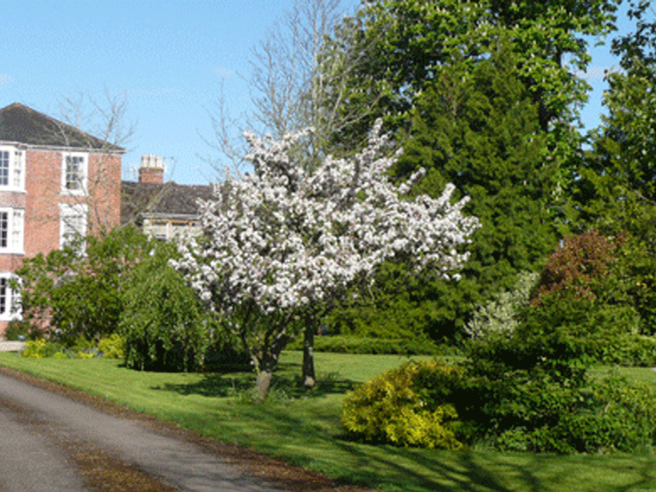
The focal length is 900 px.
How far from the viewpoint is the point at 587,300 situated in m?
14.1

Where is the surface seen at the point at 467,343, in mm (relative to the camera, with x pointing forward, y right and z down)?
(14519, 2243, 1559)

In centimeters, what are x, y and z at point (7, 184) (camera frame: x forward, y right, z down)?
(4255, -1544, -297)

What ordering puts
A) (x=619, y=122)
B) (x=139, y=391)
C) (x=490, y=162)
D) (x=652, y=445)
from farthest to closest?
(x=490, y=162) > (x=619, y=122) > (x=139, y=391) > (x=652, y=445)

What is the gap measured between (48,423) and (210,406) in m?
3.84

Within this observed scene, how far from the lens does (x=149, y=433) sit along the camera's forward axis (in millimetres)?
13783

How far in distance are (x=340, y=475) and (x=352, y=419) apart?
3646mm

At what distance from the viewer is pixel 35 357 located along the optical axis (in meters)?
29.2

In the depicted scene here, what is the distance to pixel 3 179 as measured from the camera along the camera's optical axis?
140 feet

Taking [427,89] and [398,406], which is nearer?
[398,406]

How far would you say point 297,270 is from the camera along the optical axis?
651 inches

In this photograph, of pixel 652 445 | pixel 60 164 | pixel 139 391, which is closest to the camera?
pixel 652 445

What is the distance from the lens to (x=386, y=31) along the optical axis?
38615mm

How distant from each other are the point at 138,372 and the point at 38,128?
74.5ft

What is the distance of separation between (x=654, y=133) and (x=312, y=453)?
50.5 feet

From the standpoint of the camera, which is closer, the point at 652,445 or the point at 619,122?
the point at 652,445

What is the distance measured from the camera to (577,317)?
530 inches

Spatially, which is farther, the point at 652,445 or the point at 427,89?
the point at 427,89

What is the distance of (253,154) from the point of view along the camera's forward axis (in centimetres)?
1770

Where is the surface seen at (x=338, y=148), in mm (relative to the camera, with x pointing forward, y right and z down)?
(35959, 413, -3918)

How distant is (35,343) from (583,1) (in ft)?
83.0

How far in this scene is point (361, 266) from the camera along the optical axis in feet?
54.6

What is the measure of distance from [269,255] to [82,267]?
1559cm
